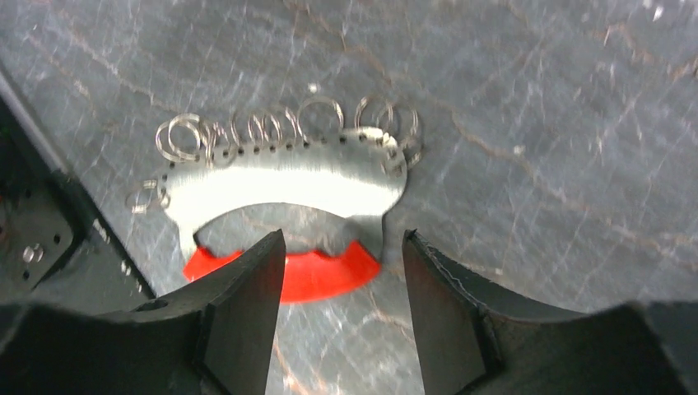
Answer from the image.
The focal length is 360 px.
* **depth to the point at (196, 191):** 21.1 centimetres
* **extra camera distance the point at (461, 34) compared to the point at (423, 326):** 5.7 centimetres
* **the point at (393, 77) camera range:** 17.5 centimetres
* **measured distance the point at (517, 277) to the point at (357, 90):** 11.8 centimetres
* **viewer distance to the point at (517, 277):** 16.1 centimetres
